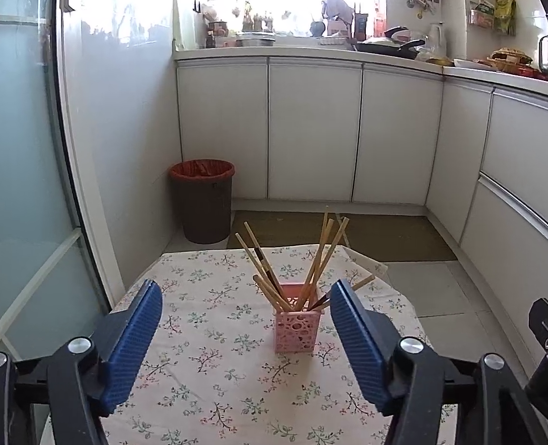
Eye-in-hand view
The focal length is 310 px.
estimated depth of the floral tablecloth near <228, 425> - 0.36 meters
estimated depth of the spot at <236, 227> - 1.37 meters
estimated depth of the spot at <404, 86> - 1.16 meters
estimated depth of the white cabinets near <312, 133> - 1.29 meters
estimated depth of the spot at <157, 100> - 1.01 meters
